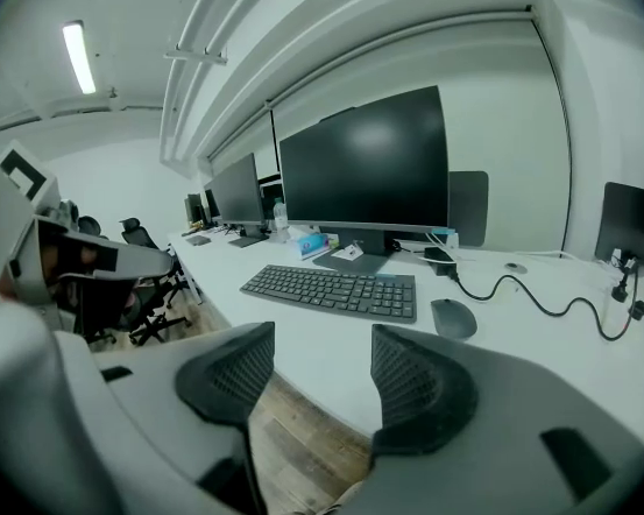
Give the depth of the spot at pixel 262,105 relative to the camera. Measure in millimeters. A rough figure will do.

1103 mm

If I drew a straight line from the keyboard seen at 331,290 to the spot at pixel 362,375, how long would it be (millimeters)? A rough figure will do.

193 mm

